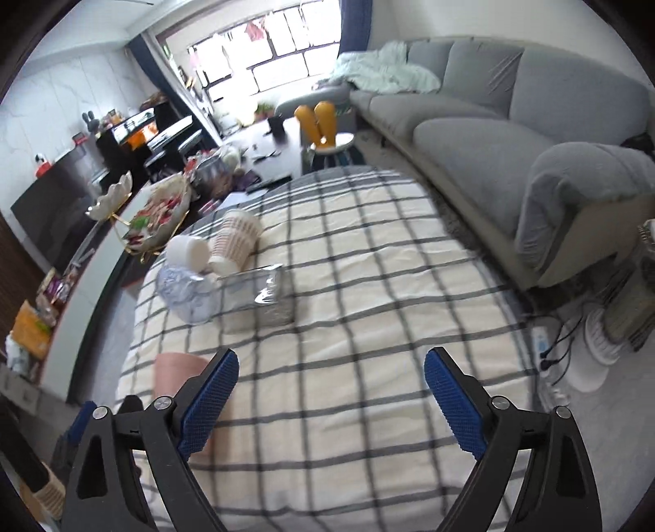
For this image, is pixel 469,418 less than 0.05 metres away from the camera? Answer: No.
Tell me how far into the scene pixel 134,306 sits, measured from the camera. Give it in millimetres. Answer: 1250 millimetres.
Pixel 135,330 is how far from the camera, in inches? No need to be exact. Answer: 14 inches.
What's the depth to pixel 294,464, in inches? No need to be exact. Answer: 8 inches.
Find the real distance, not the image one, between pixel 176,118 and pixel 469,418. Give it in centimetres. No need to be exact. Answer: 386 centimetres.
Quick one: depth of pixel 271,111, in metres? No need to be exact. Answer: 3.77 metres.
